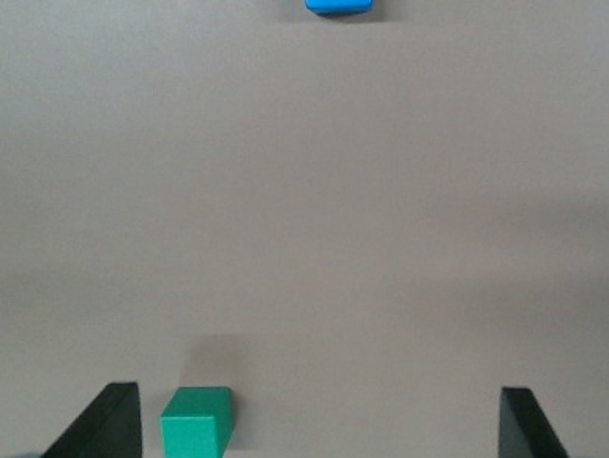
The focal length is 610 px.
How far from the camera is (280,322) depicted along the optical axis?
577mm

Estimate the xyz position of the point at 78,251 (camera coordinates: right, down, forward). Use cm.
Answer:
(-20.4, 2.0, 58.1)

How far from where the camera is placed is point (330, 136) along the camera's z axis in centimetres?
52.4

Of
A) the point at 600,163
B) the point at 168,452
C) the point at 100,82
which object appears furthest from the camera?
the point at 168,452

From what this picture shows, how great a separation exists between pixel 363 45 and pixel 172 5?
0.535 ft

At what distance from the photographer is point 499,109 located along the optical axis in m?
0.500

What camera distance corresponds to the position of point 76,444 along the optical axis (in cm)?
13.0

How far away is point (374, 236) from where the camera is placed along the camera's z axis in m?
0.543

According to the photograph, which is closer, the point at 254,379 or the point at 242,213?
the point at 242,213

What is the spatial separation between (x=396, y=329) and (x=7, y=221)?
1.206ft

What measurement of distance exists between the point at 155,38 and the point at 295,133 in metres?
0.142

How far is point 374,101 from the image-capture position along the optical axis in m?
0.511

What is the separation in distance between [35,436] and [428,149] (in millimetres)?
472

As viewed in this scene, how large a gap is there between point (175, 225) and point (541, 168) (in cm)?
32.7

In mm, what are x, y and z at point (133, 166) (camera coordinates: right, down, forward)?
(-149, -56, 553)

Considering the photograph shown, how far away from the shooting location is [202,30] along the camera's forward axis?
0.512 meters

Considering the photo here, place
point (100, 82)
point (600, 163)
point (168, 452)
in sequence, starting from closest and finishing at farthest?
point (600, 163) → point (100, 82) → point (168, 452)

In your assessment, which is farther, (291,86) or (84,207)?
(84,207)

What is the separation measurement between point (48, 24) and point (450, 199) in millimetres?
375

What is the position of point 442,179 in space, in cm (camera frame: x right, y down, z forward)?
(12.1, -4.3, 52.2)

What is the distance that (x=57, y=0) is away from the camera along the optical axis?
0.520 metres

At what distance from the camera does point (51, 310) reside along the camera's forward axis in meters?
0.601

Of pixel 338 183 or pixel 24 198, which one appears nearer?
pixel 338 183
